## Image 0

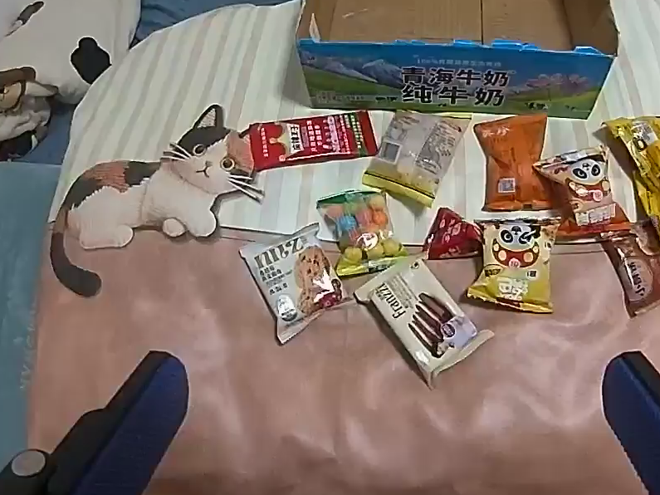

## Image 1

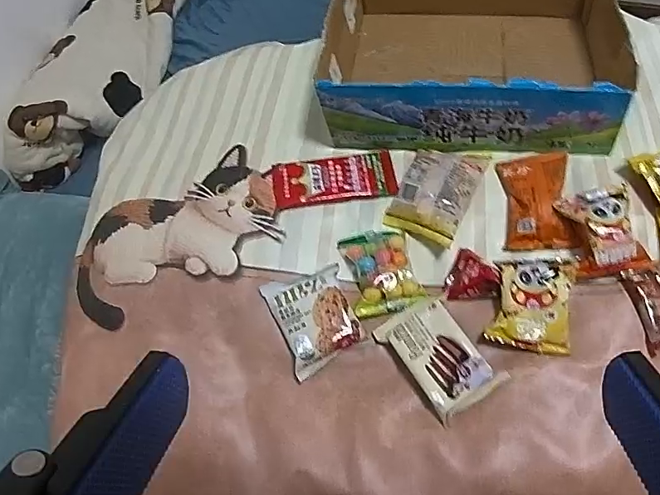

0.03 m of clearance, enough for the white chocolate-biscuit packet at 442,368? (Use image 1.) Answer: No.
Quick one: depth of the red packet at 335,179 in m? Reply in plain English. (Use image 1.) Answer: That's 0.595 m.
